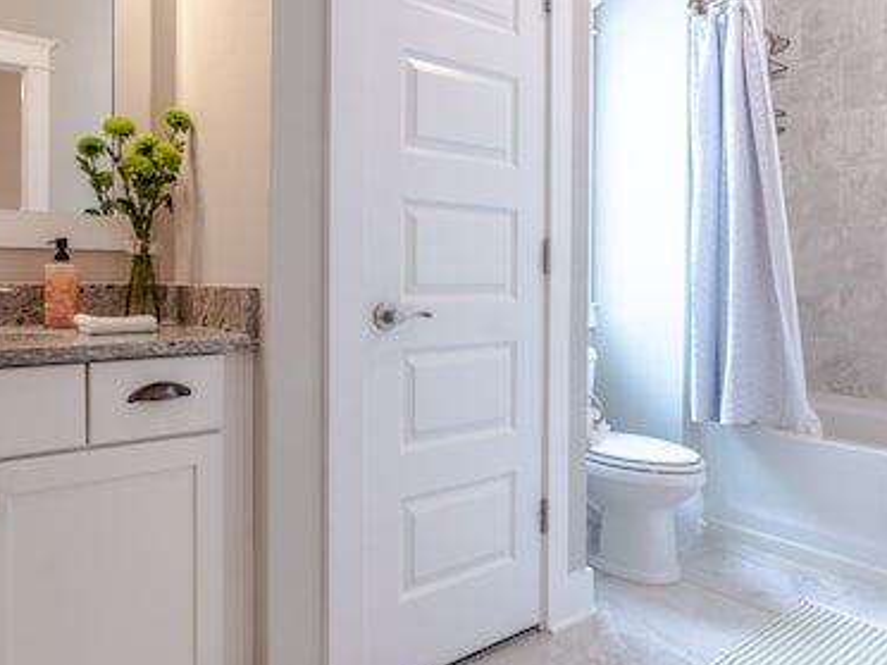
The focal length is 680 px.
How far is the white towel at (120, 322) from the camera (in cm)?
144.5
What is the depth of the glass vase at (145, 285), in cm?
166.5
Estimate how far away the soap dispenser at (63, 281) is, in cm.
160.1
